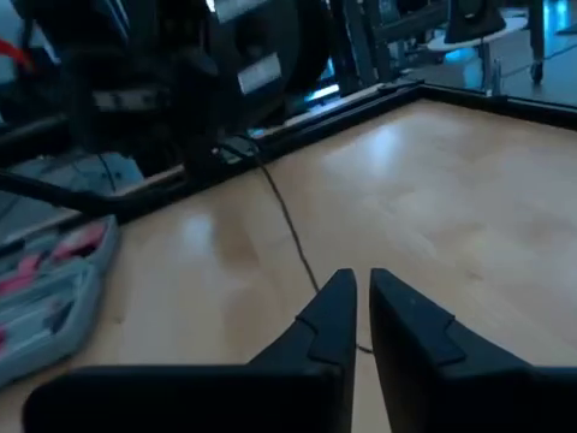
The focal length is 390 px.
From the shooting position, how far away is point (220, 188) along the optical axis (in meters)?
0.593

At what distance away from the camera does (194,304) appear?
350mm

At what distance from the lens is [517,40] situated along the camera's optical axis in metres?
2.951

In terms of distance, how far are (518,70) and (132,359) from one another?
3544mm

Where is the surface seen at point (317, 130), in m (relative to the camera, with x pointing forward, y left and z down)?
(0.618, -0.048, -0.136)

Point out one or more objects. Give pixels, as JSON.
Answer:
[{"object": "black cable", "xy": [267, 181]}, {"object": "thin cord", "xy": [299, 250]}]

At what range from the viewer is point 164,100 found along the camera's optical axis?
0.895ft

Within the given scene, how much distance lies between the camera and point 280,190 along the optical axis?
505 millimetres

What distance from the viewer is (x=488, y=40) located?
59.81 inches

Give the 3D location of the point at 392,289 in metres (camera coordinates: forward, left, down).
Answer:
(0.088, -0.024, 0.017)

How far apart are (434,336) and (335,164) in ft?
1.526

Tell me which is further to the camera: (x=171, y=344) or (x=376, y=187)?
(x=376, y=187)

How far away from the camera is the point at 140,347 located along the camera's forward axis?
32.5cm

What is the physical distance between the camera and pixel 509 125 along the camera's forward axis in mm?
442

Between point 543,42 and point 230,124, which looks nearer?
point 230,124

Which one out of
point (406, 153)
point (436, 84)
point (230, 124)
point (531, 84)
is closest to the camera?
point (230, 124)

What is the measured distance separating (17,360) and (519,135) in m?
0.522

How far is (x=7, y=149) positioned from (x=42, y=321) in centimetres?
69.7
